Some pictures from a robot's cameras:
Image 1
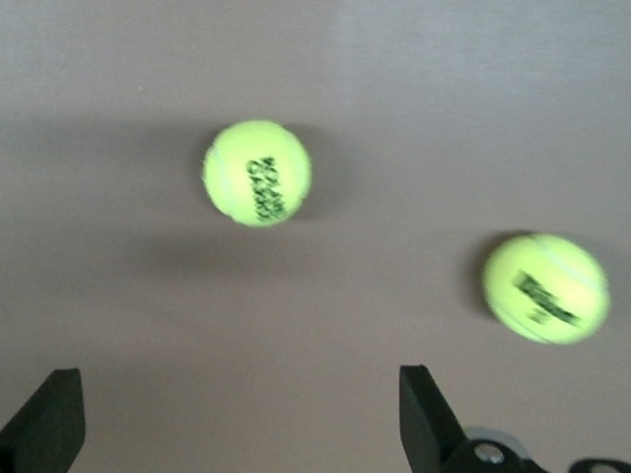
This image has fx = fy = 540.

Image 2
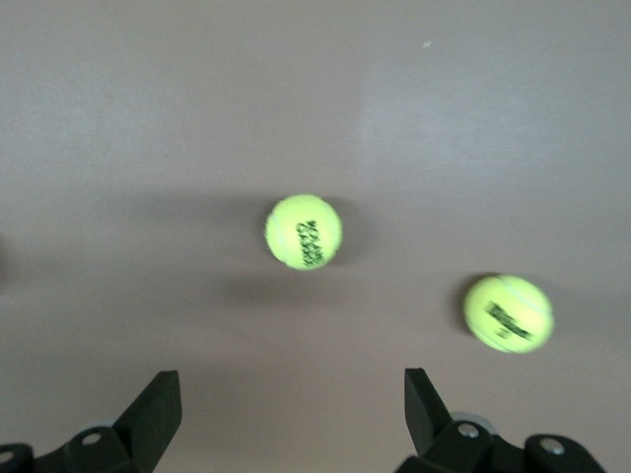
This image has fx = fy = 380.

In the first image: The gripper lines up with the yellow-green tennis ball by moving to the right.
